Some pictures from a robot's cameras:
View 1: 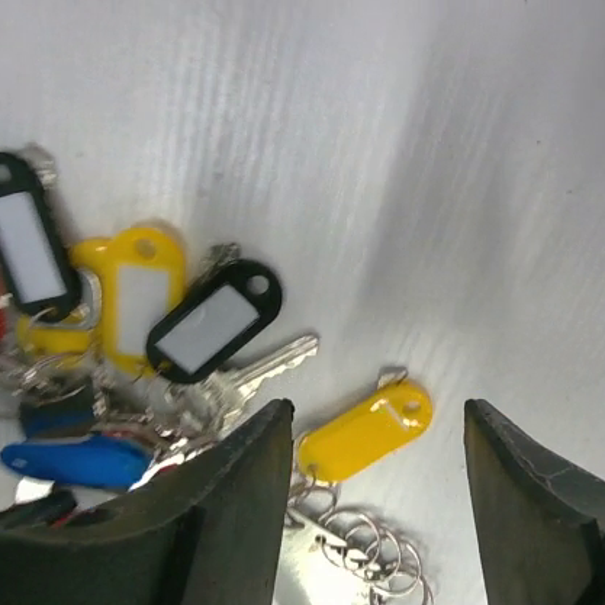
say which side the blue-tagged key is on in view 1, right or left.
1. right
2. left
2
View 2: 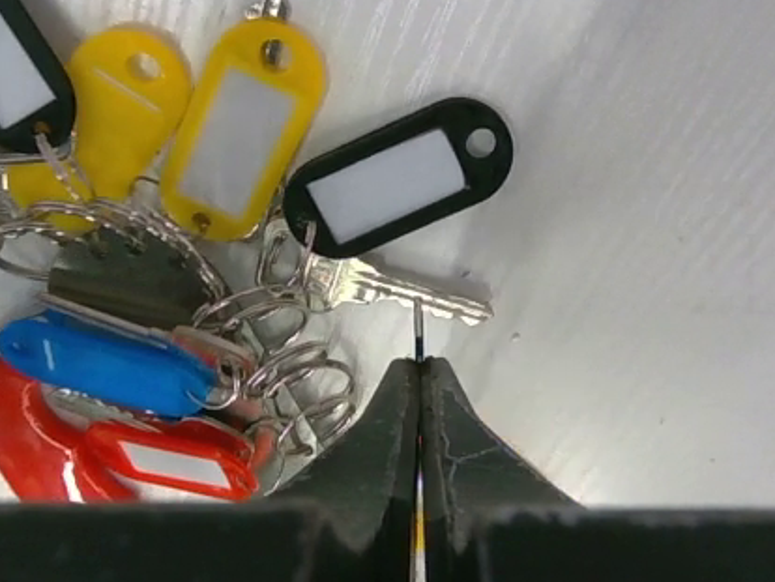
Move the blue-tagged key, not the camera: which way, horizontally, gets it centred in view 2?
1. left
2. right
2
